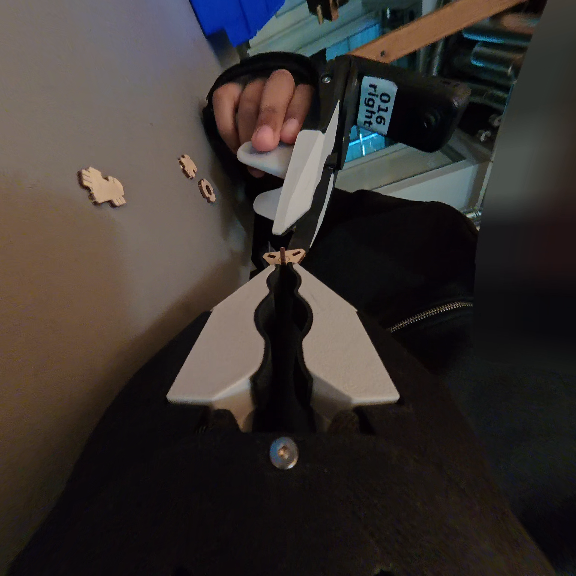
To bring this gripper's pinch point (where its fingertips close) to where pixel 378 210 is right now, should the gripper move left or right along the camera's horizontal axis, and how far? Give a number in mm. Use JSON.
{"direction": "right", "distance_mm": 130}

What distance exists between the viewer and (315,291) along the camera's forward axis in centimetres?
10.7

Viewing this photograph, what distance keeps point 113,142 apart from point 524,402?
321 millimetres

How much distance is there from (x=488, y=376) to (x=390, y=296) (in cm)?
10.6

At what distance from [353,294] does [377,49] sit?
9.331 ft

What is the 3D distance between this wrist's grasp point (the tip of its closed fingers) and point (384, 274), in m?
0.169

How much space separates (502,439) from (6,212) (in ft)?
0.987

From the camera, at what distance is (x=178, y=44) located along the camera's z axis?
0.668 feet

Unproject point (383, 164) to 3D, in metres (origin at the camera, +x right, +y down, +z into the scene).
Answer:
(1.367, -1.766, 3.457)

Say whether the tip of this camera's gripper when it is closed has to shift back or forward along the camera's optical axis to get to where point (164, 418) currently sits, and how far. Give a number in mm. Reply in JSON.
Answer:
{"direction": "back", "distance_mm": 93}

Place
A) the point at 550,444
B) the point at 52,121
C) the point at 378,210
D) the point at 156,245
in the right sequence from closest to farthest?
the point at 52,121
the point at 156,245
the point at 550,444
the point at 378,210

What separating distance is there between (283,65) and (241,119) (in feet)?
0.167

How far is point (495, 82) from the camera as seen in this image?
2.436 meters

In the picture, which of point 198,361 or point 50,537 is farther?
point 198,361

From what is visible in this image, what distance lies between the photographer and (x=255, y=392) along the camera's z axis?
7.0 centimetres

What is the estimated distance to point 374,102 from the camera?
0.198 metres

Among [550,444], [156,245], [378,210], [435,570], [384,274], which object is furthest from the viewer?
[378,210]

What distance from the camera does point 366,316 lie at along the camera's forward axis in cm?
9.2

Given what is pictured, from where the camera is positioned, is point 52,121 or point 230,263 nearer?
point 52,121

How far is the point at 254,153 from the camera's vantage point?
6.18 inches

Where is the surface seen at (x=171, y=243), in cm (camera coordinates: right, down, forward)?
(-6.3, -2.4, 13.0)

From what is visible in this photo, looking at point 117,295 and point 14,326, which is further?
point 117,295

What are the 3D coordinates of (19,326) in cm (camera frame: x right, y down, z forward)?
(-7.0, 1.0, 6.4)

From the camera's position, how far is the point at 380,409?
6.2 cm

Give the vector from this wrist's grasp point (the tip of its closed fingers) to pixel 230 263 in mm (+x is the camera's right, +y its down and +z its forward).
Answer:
(-46, -5, 42)

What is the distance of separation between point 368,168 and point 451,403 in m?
4.037

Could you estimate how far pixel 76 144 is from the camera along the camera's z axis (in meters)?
0.092
